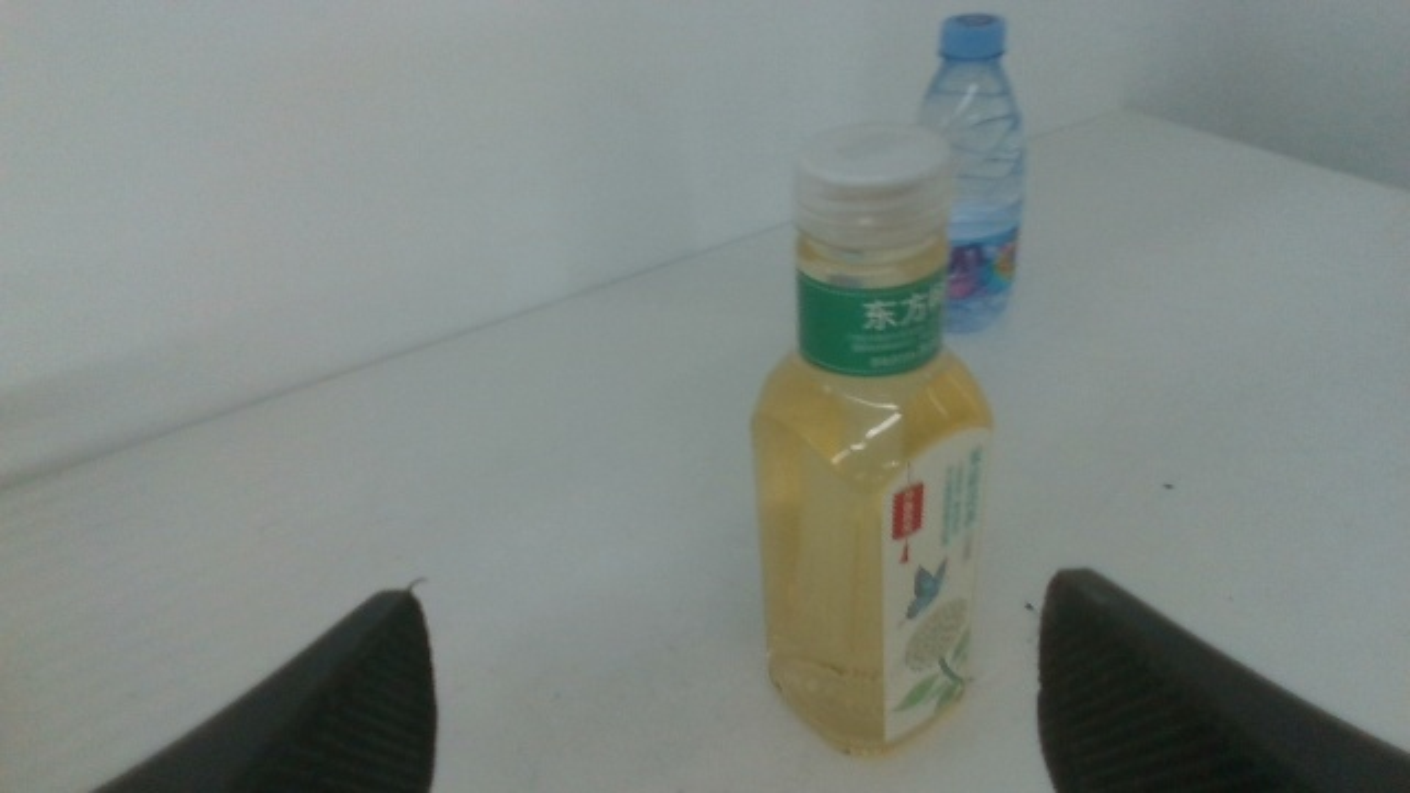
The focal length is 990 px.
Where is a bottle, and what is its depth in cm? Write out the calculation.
Position in the image: (873, 421)
Edge pixels: (754, 439), (988, 439)
Apparent span = 988 - 754 = 234 px
True span ~ 6.5 cm
Distance = focal length * true span / apparent span = 990 * 6.5 / 234 = 27.5 cm
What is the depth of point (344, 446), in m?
0.53
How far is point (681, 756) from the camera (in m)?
0.35
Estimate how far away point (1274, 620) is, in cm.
37.4
